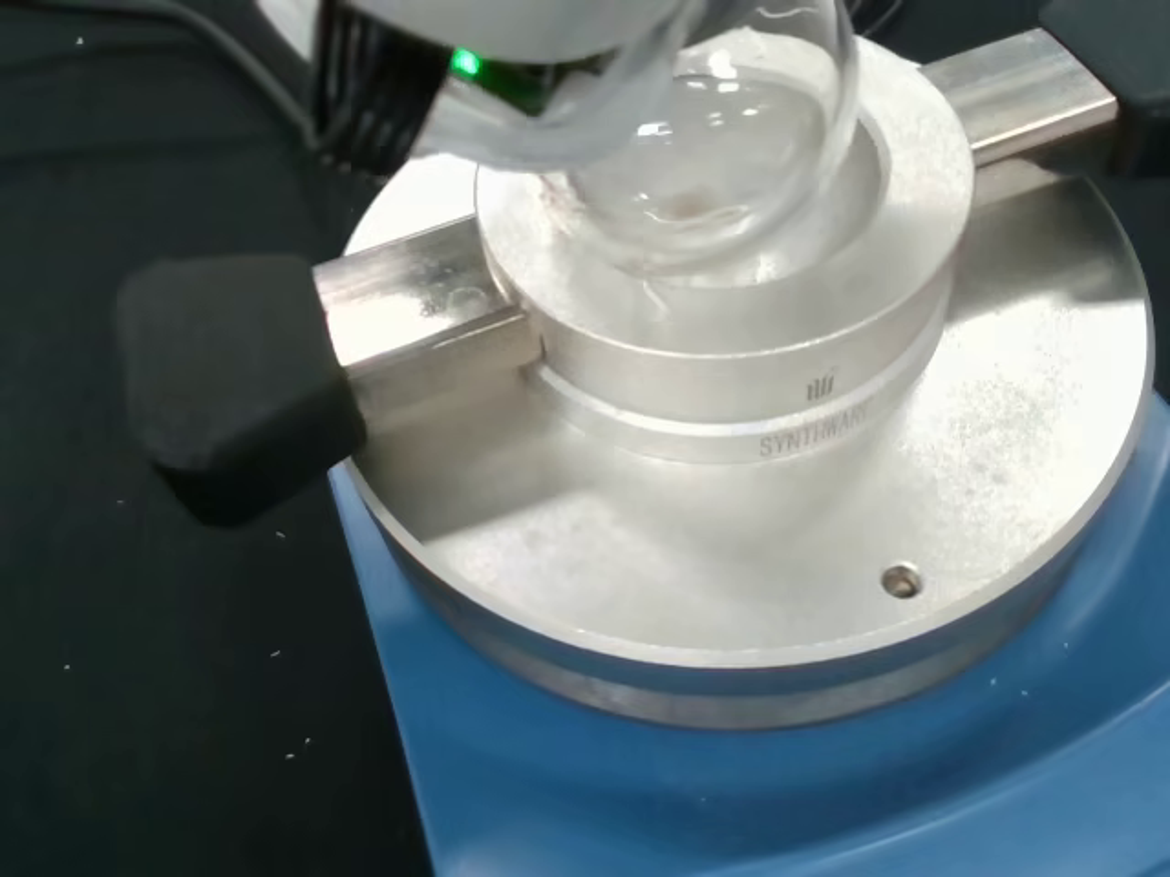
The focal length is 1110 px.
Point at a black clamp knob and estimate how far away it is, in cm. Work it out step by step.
Pixel: (231, 384)
Edges: (129, 417), (331, 348)
Size in pixels = √((331 − 129)² + (417 − 348)²) = 213 px
Actual size ≈ 3.0 cm
Depth = focal length × actual size / size in pixels = 1110 × 3.0 / 213 = 15.6 cm
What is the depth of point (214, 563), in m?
0.28
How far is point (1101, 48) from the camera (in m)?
0.19
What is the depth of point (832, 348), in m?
0.16
